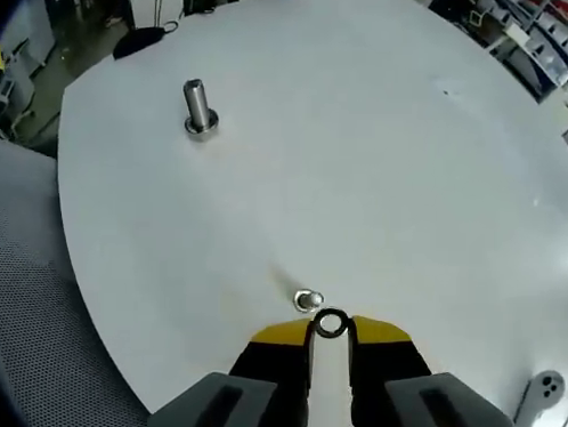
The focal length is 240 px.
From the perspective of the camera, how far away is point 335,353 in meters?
0.169

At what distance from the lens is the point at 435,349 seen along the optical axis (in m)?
0.168

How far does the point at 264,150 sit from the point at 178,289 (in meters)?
0.152

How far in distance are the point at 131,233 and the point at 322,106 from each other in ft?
0.805

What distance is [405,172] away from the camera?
0.236 metres

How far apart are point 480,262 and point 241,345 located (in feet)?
0.857

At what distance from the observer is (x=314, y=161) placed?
0.763 ft

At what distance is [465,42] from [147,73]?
2.865ft

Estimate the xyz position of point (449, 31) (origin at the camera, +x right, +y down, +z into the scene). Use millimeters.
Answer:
(510, -607, 476)

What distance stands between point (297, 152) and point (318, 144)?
26 mm

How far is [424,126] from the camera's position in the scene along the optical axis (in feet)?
0.879

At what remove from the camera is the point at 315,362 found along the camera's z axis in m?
0.166

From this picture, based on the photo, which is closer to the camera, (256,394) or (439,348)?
(256,394)

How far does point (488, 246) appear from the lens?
0.686ft

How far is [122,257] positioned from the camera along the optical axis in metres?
0.187

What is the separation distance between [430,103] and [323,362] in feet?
1.205

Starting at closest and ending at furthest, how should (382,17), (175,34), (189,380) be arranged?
(189,380) < (175,34) < (382,17)

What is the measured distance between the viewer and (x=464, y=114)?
29.3 cm

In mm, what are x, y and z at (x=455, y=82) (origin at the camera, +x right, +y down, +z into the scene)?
(323, -260, 331)

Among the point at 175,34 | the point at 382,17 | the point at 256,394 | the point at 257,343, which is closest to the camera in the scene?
the point at 256,394

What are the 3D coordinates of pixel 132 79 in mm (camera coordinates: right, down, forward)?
(-243, -201, 277)

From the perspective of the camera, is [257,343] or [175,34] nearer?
[257,343]

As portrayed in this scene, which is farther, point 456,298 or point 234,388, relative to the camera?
point 456,298
